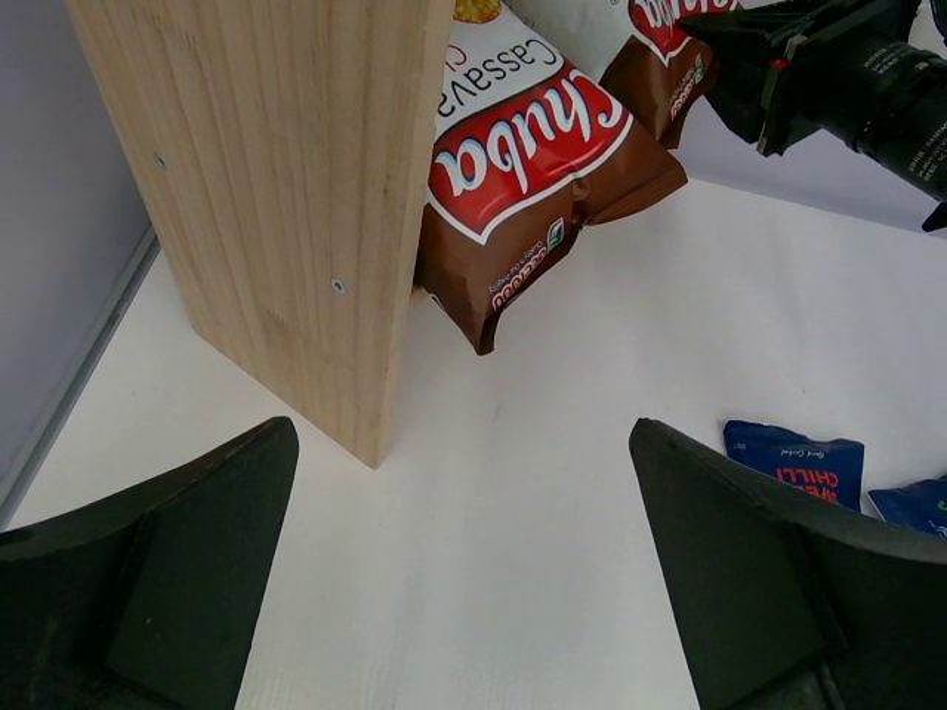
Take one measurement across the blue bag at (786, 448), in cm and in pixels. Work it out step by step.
Actual size ~ 12.5 cm
Opposite edges: (725, 425), (860, 477)
Size in the image = sqrt((860 - 725)**2 + (477 - 425)**2) = 145 px
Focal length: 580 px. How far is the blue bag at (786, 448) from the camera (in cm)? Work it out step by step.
Distance from the camera = focal length * actual size / size in the image = 580 * 12.5 / 145 = 50.0 cm
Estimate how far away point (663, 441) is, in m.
0.130
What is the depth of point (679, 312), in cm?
61.4
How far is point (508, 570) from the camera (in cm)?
44.3
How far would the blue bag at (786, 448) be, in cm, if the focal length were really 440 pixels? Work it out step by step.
Distance from the camera = focal length * actual size / size in the image = 440 * 12.5 / 145 = 37.9 cm
